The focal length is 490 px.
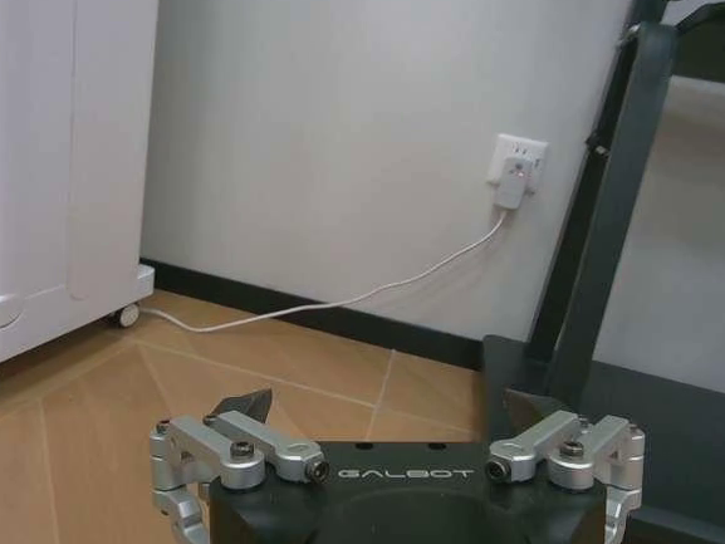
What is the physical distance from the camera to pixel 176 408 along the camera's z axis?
2.065 ft

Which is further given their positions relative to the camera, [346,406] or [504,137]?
[504,137]

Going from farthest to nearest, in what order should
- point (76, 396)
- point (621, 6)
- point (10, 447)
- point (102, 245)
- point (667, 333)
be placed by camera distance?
point (667, 333) → point (621, 6) → point (102, 245) → point (76, 396) → point (10, 447)

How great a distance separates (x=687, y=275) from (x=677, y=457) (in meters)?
0.392

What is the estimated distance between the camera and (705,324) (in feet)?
2.849

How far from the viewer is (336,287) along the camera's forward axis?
0.961 m

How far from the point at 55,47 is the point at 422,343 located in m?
0.721

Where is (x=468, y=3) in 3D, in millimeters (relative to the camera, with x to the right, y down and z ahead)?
(174, -444, 819)

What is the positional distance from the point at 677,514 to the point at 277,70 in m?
0.869

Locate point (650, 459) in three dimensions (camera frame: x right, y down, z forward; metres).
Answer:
(0.342, 0.223, 0.573)

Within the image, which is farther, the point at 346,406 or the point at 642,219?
the point at 642,219

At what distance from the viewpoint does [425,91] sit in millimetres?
859

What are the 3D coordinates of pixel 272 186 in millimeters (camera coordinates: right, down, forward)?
(-172, -162, 938)

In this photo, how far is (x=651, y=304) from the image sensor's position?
2.872 feet

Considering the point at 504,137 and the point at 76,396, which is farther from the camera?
the point at 504,137

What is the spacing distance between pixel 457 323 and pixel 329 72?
1.688ft

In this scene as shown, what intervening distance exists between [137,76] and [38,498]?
0.530 meters

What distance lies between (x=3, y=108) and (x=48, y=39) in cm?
9.0

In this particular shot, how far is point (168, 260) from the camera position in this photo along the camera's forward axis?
100.4 centimetres

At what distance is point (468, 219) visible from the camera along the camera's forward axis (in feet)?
2.928

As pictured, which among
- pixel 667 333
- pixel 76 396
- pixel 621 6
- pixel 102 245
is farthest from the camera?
pixel 667 333

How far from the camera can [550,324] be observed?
0.792 meters

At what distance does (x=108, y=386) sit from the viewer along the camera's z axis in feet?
2.135
